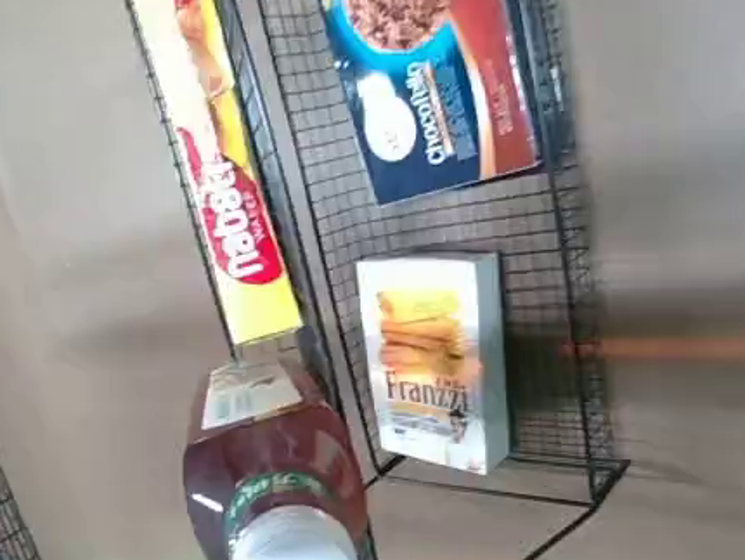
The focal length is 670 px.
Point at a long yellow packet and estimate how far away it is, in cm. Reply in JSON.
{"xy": [220, 153], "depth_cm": 31.0}
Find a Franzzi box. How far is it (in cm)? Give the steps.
Pixel: (430, 361)
Edges: (427, 253), (441, 466)
Span in the image = √((441 - 427)² + (466 - 253)²) = 213 px
True span ≈ 16.1 cm
Depth = focal length × true span / span in the image = 670 × 16.1 / 213 = 50.6 cm
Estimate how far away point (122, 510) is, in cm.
103.7
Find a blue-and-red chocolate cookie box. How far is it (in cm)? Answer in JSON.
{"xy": [442, 70], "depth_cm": 38.5}
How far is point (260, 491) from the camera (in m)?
0.243
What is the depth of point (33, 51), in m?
0.731
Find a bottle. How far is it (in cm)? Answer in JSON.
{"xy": [271, 475], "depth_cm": 25.3}
